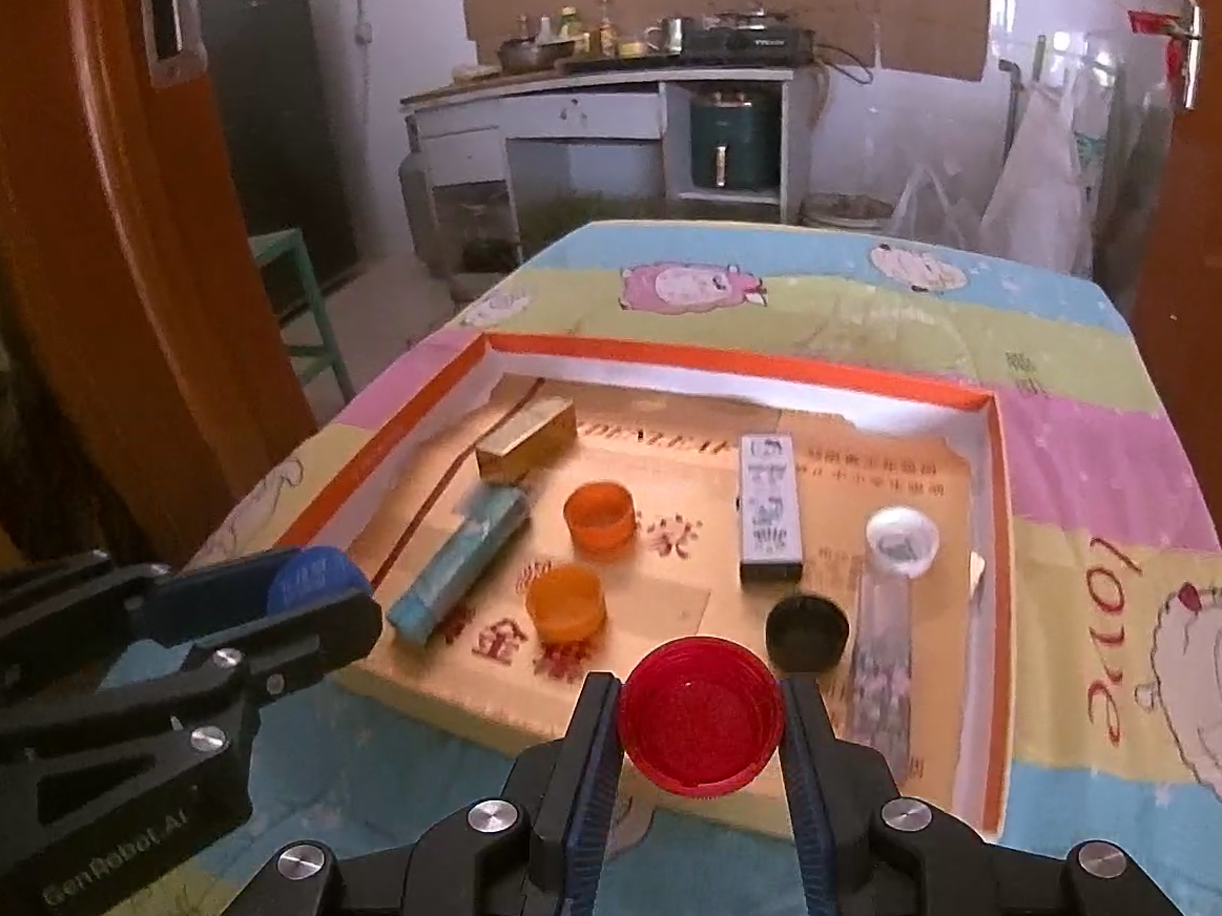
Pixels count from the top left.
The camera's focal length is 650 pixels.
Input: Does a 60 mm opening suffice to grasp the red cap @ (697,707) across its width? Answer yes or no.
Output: yes
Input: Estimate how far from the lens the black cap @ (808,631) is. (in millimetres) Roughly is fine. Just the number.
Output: 227
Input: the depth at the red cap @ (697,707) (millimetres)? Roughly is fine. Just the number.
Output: 115
